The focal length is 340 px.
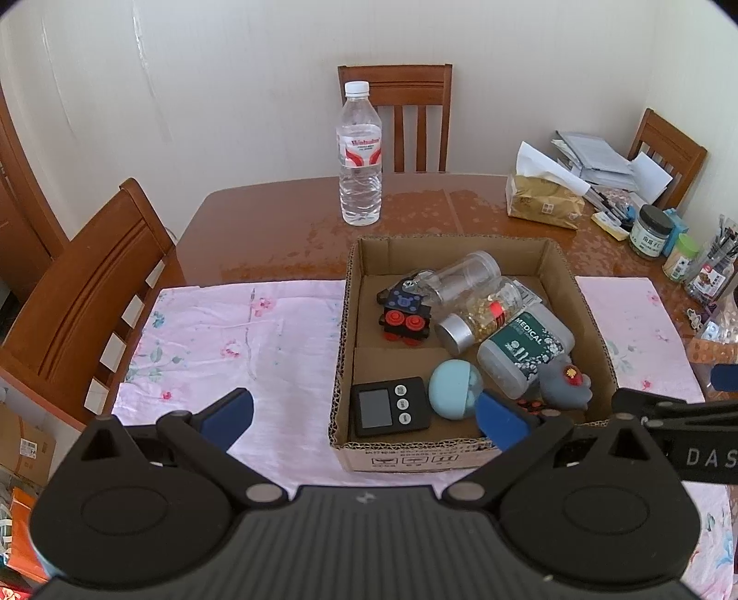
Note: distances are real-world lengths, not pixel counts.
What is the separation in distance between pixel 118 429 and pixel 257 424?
0.261m

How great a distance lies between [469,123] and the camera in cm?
112.6

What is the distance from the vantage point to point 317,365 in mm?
364

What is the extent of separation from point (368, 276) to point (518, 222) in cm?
29.0

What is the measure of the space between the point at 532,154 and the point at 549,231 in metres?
0.133

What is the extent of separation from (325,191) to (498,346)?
17.44 inches

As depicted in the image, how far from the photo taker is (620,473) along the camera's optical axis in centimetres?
5.3

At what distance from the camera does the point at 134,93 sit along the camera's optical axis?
92.9cm

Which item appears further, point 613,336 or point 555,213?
point 555,213

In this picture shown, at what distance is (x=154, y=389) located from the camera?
1.128 feet

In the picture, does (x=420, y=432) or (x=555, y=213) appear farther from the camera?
(x=555, y=213)

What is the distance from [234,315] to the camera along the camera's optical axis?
413 mm

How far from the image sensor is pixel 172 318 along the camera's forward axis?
417 millimetres

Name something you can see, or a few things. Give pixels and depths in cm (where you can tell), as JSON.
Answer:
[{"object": "black timer", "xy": [389, 406], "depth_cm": 30.4}, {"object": "green-labelled medical bottle", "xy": [525, 348], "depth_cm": 29.3}, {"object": "black-and-red block toy", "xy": [405, 318], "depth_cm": 35.0}, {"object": "cardboard box", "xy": [595, 323], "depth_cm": 28.7}, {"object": "clear jar", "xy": [463, 277]}, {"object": "grey toy", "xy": [563, 381], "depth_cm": 24.6}]

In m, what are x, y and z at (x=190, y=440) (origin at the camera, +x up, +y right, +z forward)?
(-0.034, -0.045, 0.076)

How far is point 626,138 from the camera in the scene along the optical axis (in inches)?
42.02

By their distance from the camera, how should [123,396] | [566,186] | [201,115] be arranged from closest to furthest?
[123,396] < [566,186] < [201,115]

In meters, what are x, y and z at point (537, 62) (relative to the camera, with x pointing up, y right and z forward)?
(0.911, 0.637, 0.900)
